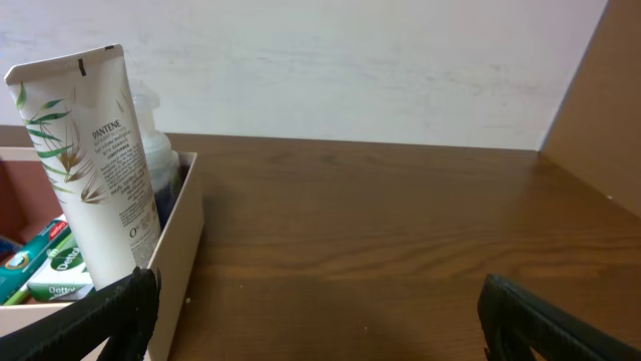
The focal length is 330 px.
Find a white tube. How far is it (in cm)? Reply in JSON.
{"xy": [67, 89], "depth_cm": 15.8}
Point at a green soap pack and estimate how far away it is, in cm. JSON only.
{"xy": [61, 282], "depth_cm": 26.1}
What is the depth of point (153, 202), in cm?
23.0
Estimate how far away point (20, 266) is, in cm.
28.4
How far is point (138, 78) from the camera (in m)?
0.548
